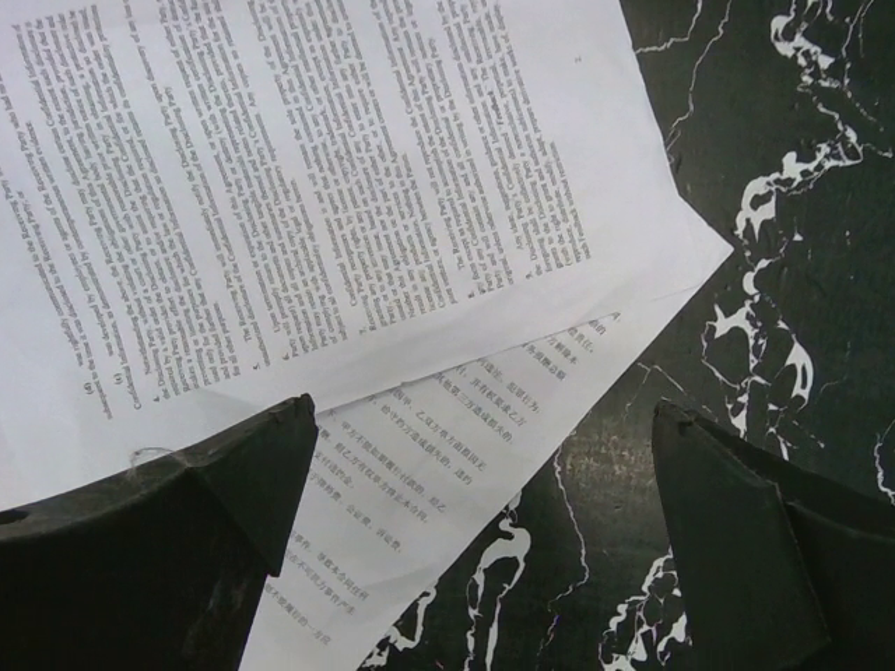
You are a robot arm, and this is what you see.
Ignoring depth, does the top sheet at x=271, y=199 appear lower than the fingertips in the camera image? no
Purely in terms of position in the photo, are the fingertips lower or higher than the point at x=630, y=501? higher
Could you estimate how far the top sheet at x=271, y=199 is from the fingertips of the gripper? roughly 15.9 cm
